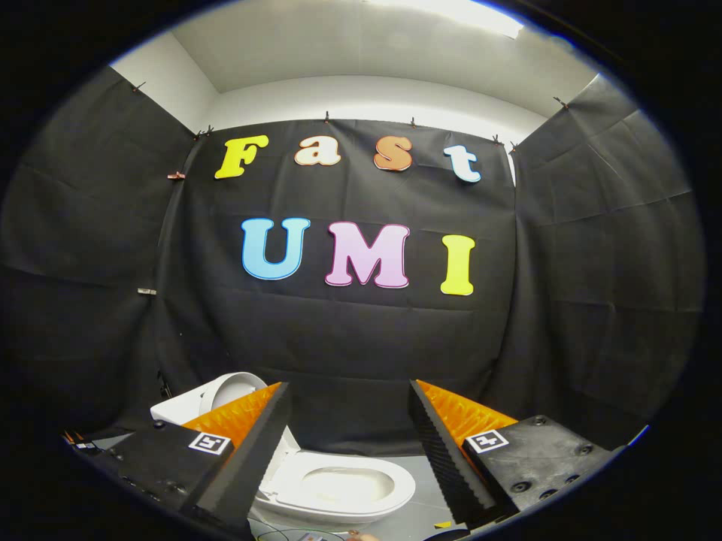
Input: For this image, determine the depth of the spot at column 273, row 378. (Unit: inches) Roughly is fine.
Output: about 37 inches
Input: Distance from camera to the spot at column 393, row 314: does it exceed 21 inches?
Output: yes
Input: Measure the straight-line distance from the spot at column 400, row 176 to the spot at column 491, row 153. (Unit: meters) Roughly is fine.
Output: about 0.70 meters
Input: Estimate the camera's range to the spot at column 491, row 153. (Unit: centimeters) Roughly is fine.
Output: about 125 centimeters
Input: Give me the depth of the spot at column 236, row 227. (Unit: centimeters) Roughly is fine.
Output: about 111 centimeters
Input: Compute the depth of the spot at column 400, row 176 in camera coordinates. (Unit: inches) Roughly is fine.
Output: about 47 inches
